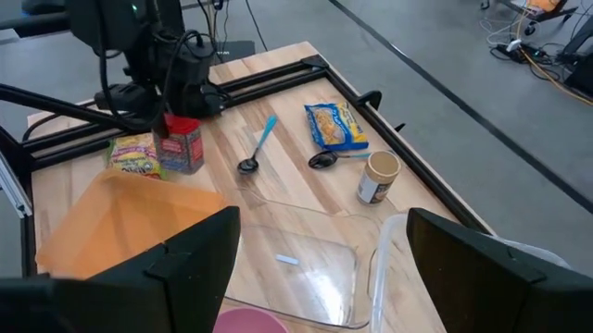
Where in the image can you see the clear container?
(306,269)

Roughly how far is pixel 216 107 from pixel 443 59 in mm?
2406

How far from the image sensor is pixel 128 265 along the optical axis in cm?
6.4

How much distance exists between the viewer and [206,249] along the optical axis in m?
0.077

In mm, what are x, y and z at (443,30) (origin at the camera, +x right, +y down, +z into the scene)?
(1366, -1291, 2795)

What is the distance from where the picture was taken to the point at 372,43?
261.0 centimetres

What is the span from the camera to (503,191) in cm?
173.0

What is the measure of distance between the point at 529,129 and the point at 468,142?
510 millimetres

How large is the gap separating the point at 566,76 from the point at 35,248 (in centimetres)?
341.3

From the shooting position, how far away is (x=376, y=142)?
0.711 metres

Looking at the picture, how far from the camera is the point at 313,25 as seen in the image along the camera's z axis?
272.7cm

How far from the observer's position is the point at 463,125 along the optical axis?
2.056 m

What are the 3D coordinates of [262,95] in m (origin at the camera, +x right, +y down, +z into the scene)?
(-0.089, -0.190, 0.790)

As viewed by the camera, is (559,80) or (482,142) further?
(559,80)

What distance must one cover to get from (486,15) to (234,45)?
103.59 inches

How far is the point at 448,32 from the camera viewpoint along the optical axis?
2.778 m

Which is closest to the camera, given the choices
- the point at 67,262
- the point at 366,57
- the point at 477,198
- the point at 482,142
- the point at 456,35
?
the point at 67,262

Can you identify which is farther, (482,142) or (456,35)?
(456,35)
